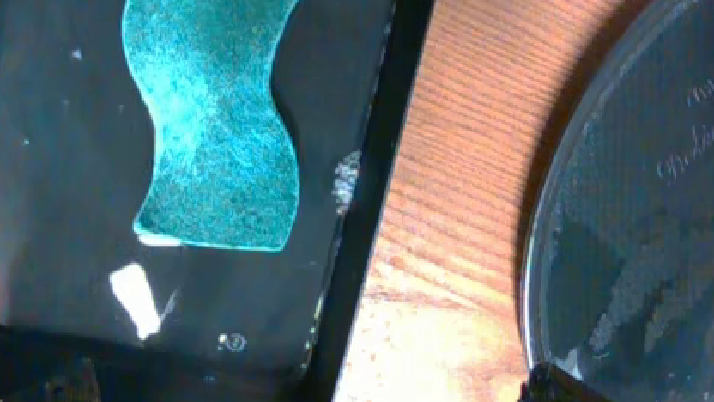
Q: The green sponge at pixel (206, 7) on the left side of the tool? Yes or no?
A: Yes.
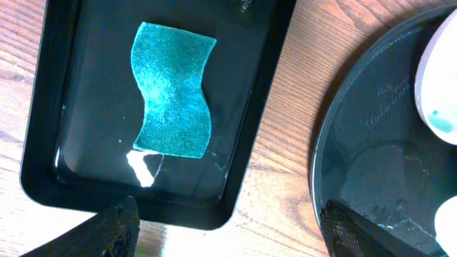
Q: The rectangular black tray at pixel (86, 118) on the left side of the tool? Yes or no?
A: Yes.
